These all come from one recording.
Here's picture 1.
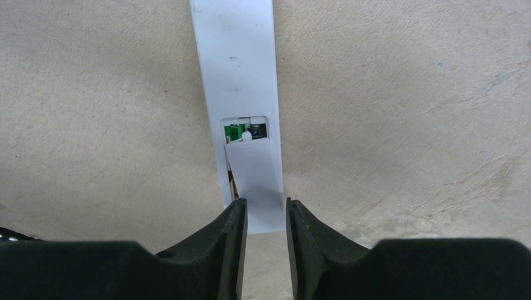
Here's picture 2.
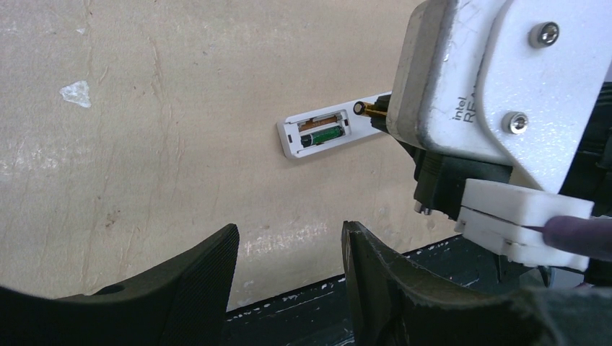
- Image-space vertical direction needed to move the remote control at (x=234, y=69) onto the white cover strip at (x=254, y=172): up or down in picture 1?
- down
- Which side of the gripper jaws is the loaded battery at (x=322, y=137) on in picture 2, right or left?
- right
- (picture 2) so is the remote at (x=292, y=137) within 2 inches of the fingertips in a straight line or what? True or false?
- false
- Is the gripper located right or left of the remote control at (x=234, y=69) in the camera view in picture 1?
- right
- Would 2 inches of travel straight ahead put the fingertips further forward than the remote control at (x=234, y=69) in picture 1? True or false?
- true
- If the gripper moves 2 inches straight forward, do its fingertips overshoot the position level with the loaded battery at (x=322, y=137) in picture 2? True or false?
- false
